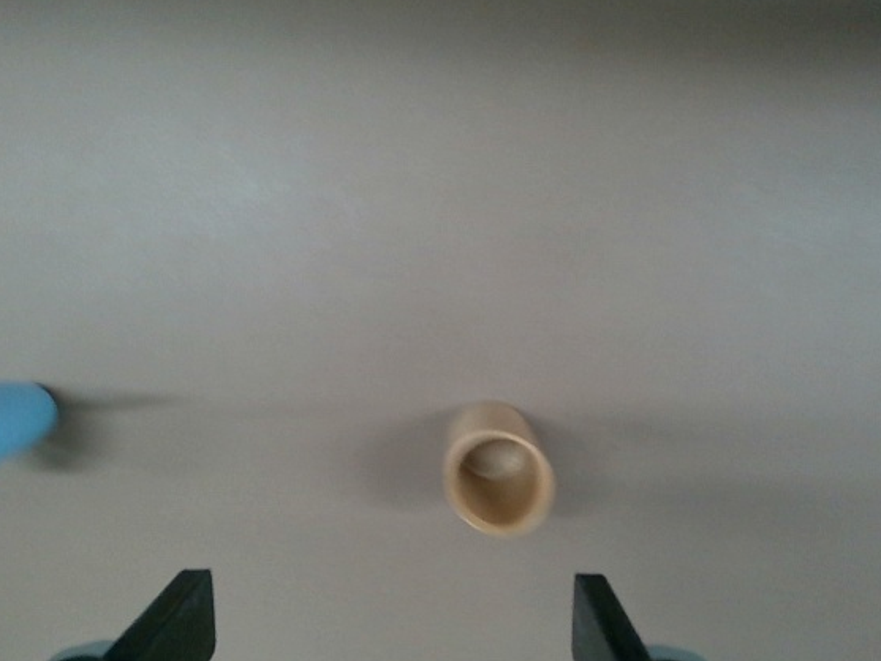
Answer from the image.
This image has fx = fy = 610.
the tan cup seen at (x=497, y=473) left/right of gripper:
right
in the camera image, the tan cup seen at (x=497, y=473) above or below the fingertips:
above
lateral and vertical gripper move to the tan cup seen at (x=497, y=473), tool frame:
right 6.8 cm, then down 9.0 cm
